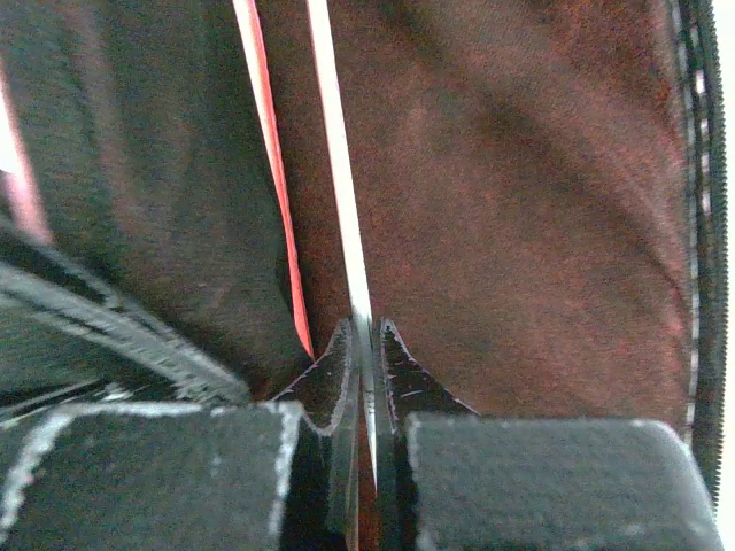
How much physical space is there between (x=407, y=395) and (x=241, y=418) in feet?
0.18

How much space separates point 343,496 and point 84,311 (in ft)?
0.14

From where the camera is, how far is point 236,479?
0.03 m

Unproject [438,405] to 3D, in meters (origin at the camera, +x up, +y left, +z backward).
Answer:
(-0.023, -0.012, -0.080)

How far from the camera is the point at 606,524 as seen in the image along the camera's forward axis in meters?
0.03

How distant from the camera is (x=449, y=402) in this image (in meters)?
0.08

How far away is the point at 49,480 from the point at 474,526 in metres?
0.03

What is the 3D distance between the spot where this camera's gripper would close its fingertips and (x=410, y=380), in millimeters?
57

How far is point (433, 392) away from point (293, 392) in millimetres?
27

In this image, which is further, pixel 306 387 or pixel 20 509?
pixel 306 387

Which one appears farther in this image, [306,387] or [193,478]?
[306,387]

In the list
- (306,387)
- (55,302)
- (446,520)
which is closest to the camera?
(446,520)

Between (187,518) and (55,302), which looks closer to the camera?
(187,518)

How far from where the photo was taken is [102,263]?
0.259ft

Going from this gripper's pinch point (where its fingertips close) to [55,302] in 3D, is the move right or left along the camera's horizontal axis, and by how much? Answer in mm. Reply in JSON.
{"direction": "left", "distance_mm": 40}

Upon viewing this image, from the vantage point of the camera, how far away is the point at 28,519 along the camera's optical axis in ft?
0.10

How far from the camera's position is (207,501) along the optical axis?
0.03 meters

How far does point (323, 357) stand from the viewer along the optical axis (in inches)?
4.32

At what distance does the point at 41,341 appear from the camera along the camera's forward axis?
62 mm

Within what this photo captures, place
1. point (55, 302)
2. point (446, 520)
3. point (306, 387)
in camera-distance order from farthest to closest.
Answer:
1. point (306, 387)
2. point (55, 302)
3. point (446, 520)

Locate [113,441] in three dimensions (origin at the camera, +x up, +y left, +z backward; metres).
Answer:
(-0.012, 0.019, -0.033)

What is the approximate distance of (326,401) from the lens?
0.271ft

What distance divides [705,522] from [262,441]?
0.102ft

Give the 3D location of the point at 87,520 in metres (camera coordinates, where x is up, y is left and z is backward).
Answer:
(-0.017, 0.019, -0.030)

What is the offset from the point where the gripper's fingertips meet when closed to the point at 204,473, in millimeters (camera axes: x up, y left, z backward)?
(3, 10, 117)
